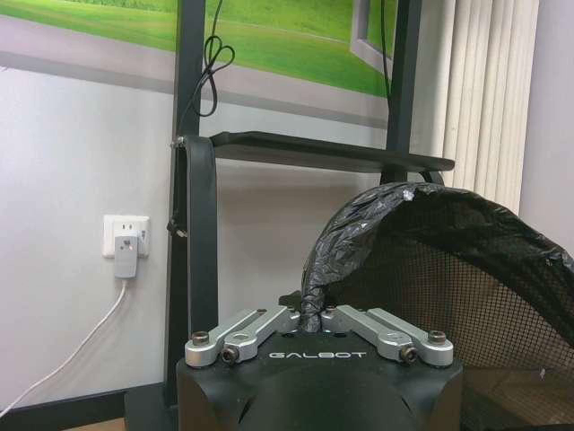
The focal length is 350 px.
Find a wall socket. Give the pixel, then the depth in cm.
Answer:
[126, 226], 71.3 cm

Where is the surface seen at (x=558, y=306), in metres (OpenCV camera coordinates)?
(0.201, 0.064, 0.260)

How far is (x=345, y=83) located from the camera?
0.91 metres

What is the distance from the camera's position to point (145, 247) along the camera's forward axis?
0.73 metres

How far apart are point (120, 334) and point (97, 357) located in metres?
0.06

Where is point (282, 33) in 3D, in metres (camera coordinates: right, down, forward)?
(-0.014, -0.437, 0.821)

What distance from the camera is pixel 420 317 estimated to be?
311 millimetres

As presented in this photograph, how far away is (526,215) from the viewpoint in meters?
1.06

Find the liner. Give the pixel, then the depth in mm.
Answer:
[313, 310], 182 mm

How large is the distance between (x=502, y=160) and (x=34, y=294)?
117.7 centimetres

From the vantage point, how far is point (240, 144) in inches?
19.76

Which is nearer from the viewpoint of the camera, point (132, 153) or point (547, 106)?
point (132, 153)

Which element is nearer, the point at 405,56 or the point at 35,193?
the point at 35,193

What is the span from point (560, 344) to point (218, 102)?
71.8 cm

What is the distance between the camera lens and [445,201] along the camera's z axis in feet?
0.84

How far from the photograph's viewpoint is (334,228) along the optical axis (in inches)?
7.89

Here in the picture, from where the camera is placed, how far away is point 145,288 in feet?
2.46

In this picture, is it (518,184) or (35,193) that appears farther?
(518,184)

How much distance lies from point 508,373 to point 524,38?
106.0cm
